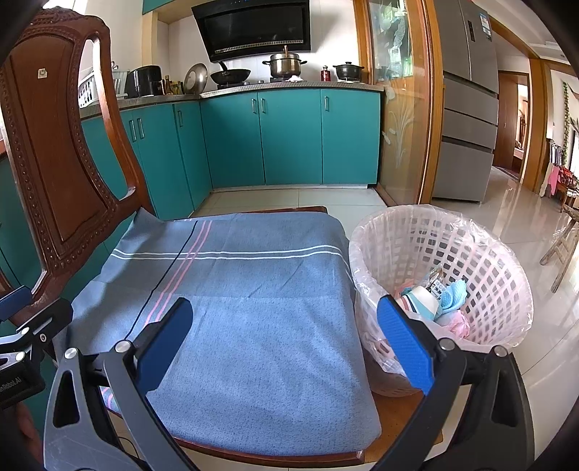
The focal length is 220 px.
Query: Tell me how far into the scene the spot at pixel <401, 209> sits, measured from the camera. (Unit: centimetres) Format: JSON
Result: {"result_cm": 32.5}
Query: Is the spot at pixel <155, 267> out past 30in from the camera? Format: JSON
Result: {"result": false}
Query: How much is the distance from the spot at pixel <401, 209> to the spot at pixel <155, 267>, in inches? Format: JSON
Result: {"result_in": 16.5}
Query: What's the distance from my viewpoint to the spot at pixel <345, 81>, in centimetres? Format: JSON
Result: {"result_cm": 146.4}
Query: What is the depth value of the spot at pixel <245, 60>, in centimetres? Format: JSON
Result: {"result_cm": 144.2}
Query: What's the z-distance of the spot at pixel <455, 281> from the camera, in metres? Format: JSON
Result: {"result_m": 0.322}
